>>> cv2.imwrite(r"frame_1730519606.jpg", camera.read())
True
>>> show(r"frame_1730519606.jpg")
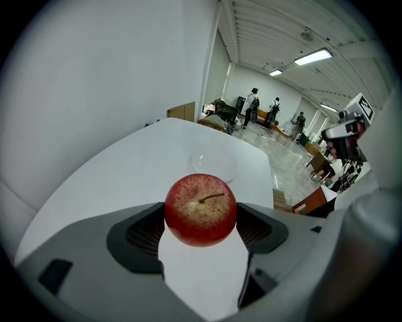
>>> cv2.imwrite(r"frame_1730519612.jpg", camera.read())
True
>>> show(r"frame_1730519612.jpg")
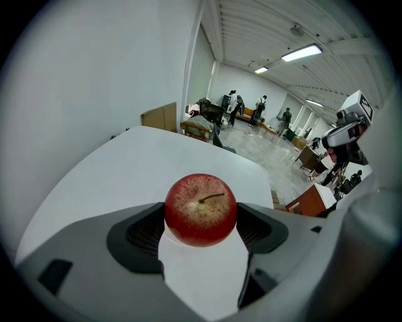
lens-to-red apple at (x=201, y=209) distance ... 0.06m
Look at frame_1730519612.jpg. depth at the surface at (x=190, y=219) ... 0.06m
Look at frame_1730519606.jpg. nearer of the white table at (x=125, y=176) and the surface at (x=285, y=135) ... the white table at (x=125, y=176)
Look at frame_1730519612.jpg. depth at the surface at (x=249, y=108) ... 4.43m
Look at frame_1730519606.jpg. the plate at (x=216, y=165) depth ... 0.30m
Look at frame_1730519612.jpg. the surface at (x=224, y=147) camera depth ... 1.48m
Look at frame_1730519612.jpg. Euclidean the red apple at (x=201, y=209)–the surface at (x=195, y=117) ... 1.31m
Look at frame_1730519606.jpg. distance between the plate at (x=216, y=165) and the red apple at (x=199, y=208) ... 0.24m
